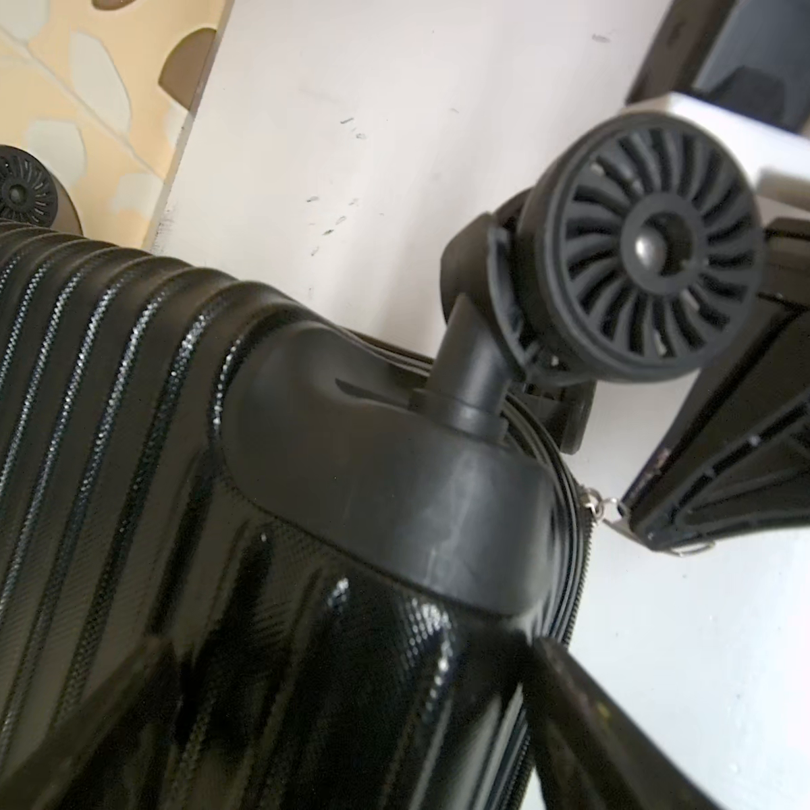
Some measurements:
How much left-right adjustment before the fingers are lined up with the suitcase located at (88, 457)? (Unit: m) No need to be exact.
left: 0.07 m
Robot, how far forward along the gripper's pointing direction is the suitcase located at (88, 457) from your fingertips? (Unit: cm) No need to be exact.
4 cm
